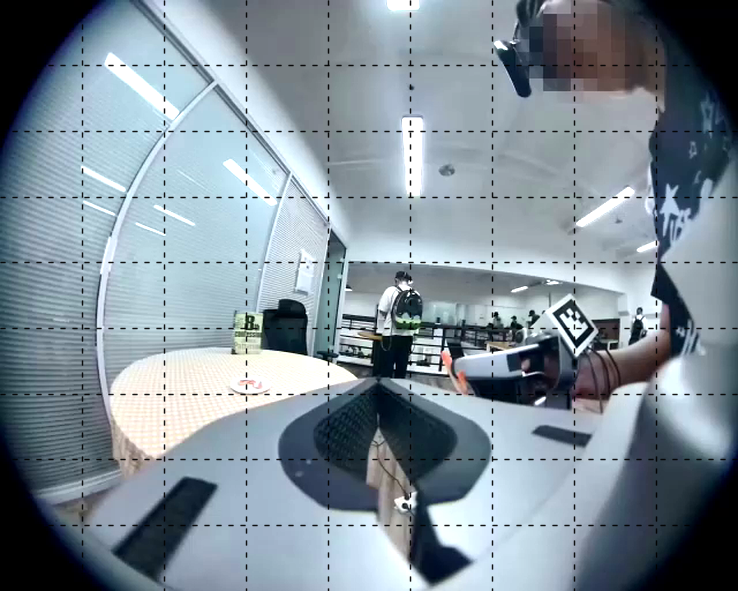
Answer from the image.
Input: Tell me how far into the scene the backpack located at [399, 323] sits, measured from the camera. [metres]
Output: 1.92
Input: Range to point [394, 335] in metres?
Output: 2.05
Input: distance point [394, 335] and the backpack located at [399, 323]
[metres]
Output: 0.21
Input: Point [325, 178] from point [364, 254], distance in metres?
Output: 1.58
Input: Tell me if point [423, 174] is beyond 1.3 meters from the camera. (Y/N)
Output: Y
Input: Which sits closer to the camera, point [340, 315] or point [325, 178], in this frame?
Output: point [325, 178]
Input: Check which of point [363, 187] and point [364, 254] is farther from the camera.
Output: point [364, 254]
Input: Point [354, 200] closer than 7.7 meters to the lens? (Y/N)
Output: Y
